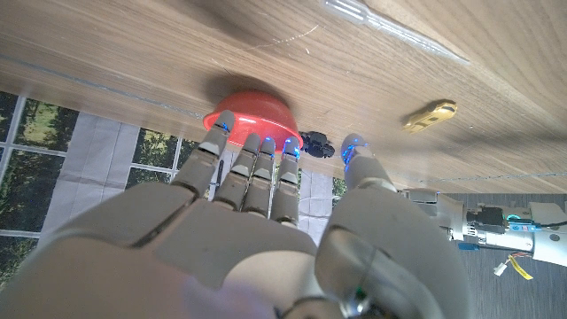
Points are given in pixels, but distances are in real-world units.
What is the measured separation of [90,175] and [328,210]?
2.540ft

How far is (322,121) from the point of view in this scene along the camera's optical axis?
35.7 centimetres

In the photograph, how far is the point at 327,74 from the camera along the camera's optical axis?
23.4cm

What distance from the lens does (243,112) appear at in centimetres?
25.0

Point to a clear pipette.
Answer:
(390, 31)

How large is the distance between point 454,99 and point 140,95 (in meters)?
0.503

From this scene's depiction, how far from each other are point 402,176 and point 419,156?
0.720 feet

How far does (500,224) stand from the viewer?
1.077 ft

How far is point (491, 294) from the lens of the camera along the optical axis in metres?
1.382

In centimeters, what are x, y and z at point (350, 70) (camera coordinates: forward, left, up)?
(22.1, -7.1, 9.9)

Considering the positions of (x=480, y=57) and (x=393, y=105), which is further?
(x=393, y=105)

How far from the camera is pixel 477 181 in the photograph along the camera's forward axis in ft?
1.808

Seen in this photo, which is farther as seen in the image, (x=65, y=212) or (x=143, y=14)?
(x=65, y=212)

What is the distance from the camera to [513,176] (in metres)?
0.466

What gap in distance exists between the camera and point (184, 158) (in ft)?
2.102

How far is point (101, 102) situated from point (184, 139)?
22.1 centimetres

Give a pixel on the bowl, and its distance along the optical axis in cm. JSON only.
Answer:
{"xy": [248, 108], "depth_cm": 25.5}

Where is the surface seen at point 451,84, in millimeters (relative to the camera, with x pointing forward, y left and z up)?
(217, -180, 83)

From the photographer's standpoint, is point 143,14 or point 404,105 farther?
point 404,105
